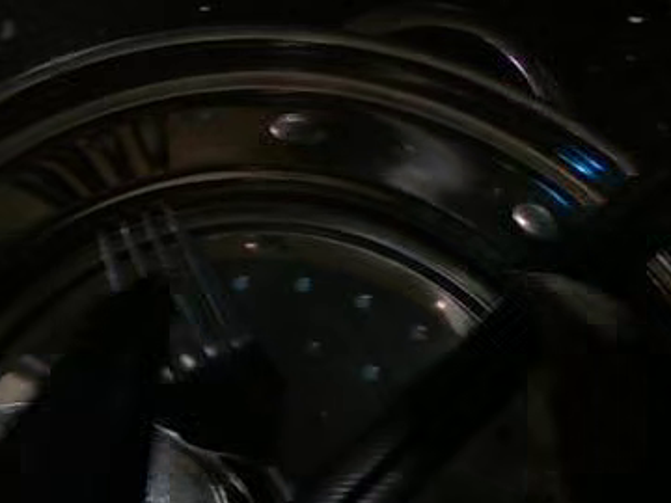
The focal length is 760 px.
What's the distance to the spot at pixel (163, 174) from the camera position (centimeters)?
15.8 cm

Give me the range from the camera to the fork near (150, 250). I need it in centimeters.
16.3 cm

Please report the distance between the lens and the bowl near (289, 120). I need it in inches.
6.0 in

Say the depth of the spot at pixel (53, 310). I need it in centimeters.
15.5 cm

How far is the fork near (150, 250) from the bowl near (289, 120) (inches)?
1.7 in

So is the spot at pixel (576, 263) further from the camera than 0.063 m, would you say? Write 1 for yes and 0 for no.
1

